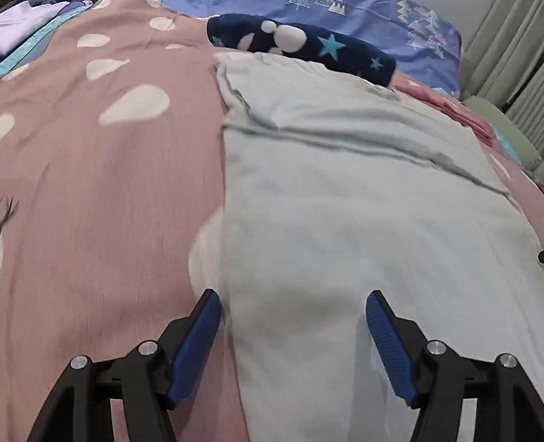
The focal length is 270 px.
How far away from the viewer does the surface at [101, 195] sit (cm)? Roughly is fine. It's about 14 cm away.
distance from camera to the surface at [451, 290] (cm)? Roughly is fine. Roughly 15 cm from the viewpoint.
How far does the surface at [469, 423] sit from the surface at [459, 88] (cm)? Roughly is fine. approx 162 cm
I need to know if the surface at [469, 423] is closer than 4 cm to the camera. nope
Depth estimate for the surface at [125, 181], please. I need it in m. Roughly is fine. About 0.15 m from the camera.
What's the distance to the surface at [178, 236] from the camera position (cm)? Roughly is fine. 14 cm.
